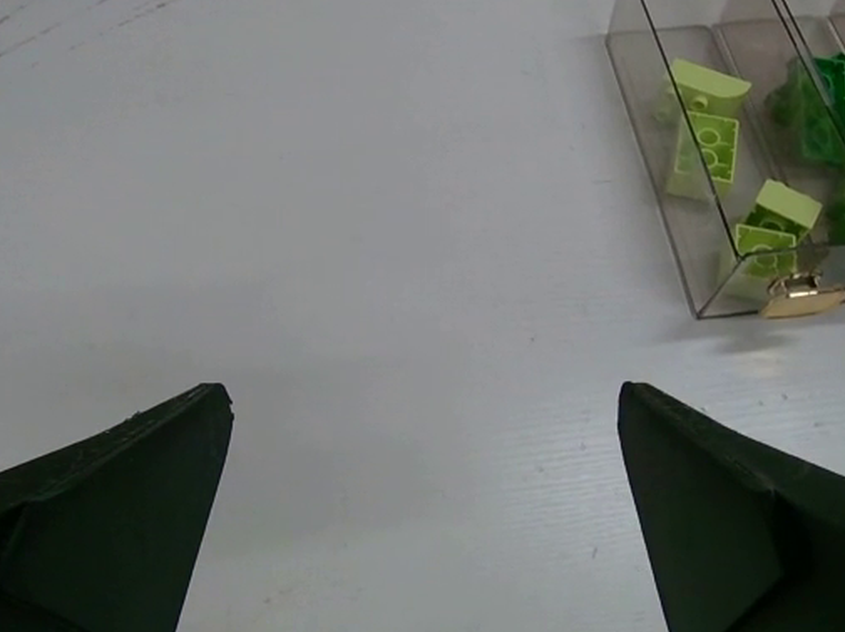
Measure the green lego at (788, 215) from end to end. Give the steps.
Physical size ≈ 3.1 cm
Endpoints: (756, 199), (811, 227)
Size in pixels = √((811 − 756)² + (227 − 199)²) = 62 px
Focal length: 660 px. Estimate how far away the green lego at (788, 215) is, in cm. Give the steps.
Distance from the camera = focal length × physical size ÷ size in pixels = 660 × 3.1 ÷ 62 = 33.0 cm
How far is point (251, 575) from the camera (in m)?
0.295
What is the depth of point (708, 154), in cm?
37.3
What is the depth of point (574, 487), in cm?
31.2
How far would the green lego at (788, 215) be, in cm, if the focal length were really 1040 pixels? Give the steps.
Distance from the camera = focal length × physical size ÷ size in pixels = 1040 × 3.1 ÷ 62 = 52.0 cm
